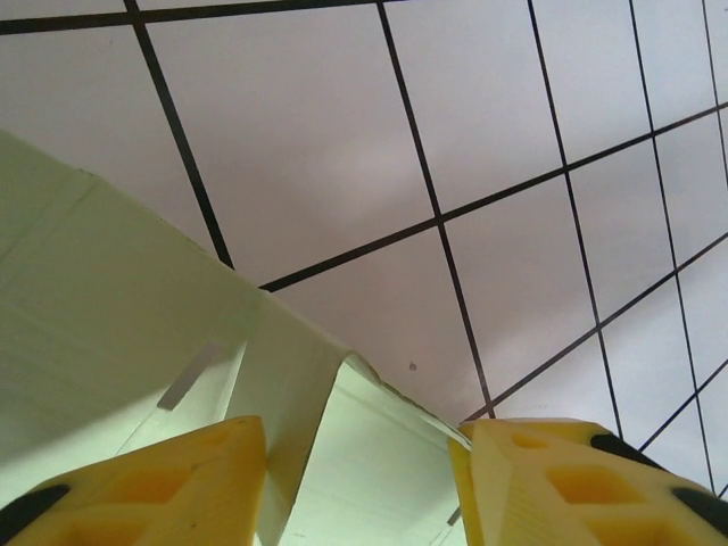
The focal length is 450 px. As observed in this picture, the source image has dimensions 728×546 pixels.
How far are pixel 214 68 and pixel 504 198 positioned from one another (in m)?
0.15

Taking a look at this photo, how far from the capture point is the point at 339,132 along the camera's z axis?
0.607 ft

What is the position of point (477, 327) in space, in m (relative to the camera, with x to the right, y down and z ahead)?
(0.058, 0.026, 0.226)

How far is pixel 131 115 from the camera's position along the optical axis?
0.15 metres

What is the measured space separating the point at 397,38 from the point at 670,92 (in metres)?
0.24

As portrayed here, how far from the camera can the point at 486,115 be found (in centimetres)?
22.6

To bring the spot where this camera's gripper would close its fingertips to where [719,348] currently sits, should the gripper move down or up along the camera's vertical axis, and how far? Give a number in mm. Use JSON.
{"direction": "down", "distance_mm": 25}

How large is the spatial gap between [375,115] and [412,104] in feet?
0.07

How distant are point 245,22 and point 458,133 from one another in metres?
0.11

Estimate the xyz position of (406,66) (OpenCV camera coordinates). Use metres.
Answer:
(0.020, -0.094, 0.201)

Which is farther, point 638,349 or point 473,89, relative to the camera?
point 638,349

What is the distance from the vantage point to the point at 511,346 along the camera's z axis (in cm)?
23.9

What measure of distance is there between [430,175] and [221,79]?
99mm

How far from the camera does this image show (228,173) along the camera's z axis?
0.16m

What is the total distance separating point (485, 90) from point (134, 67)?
0.524 ft

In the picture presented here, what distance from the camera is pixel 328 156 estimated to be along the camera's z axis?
0.18 meters

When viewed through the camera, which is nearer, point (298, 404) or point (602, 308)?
point (298, 404)

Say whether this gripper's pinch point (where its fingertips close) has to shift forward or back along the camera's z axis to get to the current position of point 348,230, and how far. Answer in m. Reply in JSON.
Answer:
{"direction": "forward", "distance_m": 0.095}

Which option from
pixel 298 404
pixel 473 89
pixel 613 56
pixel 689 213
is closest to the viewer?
pixel 298 404

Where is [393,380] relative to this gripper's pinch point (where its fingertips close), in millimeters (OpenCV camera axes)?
(12, 13, 107)

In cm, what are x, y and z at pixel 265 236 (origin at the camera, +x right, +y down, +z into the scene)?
(-3.6, -1.5, 17.0)

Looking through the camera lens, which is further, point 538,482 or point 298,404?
point 298,404

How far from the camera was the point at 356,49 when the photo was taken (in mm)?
188

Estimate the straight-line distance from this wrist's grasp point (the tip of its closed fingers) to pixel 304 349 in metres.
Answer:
0.02

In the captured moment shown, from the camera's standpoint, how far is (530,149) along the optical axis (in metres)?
0.24

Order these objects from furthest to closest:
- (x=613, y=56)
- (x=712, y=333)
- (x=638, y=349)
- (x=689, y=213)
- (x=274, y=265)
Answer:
(x=712, y=333) → (x=689, y=213) → (x=638, y=349) → (x=613, y=56) → (x=274, y=265)

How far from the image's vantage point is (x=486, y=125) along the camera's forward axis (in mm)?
226
